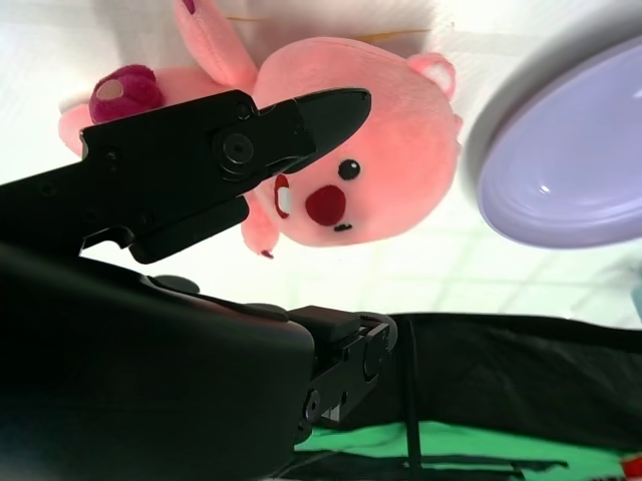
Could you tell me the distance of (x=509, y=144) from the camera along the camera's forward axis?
0.897 ft

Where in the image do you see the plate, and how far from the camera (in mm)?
(582,170), 298 mm

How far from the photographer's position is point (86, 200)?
0.229 ft

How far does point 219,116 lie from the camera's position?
8.6 cm

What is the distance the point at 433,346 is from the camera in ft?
2.805

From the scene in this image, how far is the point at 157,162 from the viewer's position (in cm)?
7.8

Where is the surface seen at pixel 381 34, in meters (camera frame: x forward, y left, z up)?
(0.223, -0.033, 0.119)

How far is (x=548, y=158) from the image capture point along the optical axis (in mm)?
288

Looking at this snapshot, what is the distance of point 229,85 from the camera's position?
0.203 meters

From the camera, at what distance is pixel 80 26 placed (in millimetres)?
219

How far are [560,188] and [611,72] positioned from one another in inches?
4.08

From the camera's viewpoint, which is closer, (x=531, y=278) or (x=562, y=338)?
(x=531, y=278)

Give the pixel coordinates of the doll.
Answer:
(386, 165)

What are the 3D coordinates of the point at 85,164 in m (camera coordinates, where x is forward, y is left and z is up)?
(0.069, 0.042, 0.014)

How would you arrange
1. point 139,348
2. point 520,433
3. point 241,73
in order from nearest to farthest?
point 139,348
point 241,73
point 520,433

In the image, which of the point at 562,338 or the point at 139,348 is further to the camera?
the point at 562,338

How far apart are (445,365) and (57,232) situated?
85.5cm

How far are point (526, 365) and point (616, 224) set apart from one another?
0.572m

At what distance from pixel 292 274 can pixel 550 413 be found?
66.8cm
